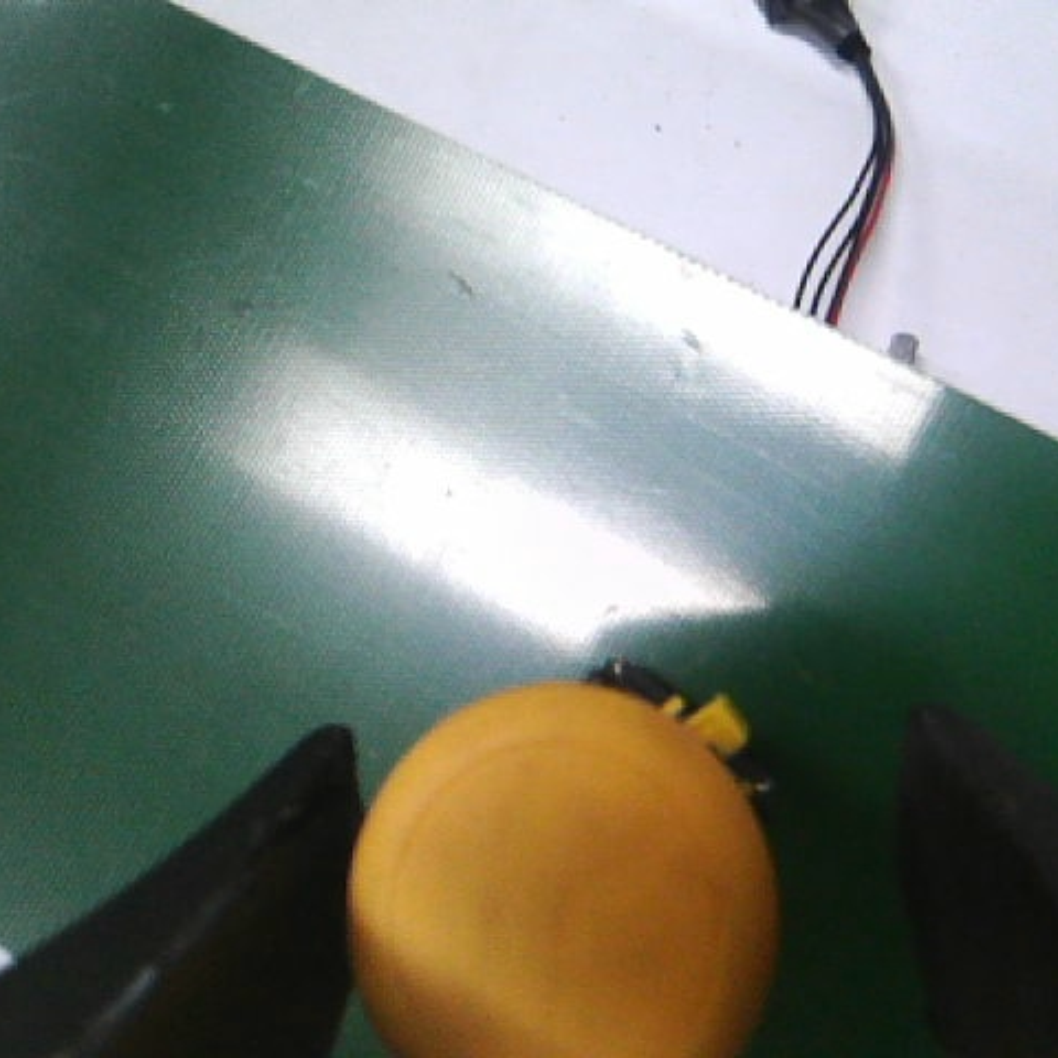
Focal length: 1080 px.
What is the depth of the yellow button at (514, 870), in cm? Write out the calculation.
True size ≈ 3.8 cm
Edges: (353, 870), (772, 870)
Apparent size = 772 - 353 = 419 px
Distance = focal length * true size / apparent size = 1080 * 3.8 / 419 = 9.8 cm
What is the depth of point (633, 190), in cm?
25.8
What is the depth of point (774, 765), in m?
0.167
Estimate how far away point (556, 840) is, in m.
0.095
